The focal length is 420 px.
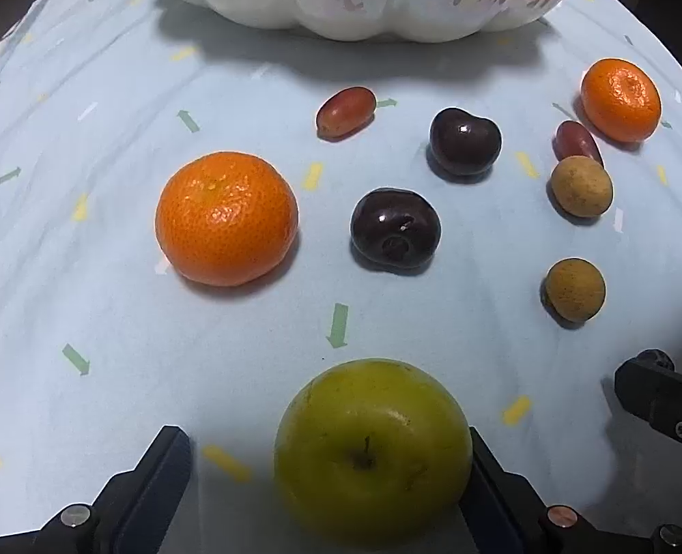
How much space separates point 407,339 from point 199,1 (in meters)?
0.208

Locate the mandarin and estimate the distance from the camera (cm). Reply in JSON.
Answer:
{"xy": [226, 218], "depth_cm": 12.0}

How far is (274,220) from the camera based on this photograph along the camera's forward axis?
128mm

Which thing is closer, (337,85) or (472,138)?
(472,138)

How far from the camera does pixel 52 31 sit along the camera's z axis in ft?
0.754

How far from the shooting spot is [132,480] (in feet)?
0.259

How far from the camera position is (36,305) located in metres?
0.134

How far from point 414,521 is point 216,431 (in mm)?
68

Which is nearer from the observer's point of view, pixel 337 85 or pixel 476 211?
pixel 476 211

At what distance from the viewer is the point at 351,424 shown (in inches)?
3.28

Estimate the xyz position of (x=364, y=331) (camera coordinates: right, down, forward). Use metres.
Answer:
(0.008, 0.018, 0.136)

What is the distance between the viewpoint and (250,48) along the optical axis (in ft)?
0.676

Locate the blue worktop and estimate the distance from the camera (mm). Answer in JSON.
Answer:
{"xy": [49, 283], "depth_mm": 138}

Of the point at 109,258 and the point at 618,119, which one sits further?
the point at 618,119

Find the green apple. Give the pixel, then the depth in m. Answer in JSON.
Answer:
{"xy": [371, 452], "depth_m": 0.081}

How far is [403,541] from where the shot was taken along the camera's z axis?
0.081 m

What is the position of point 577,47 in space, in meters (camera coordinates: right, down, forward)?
(0.166, -0.166, 0.230)

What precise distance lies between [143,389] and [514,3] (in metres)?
0.232

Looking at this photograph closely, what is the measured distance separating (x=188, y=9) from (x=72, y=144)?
13.2cm

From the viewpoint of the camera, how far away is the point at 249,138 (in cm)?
17.3
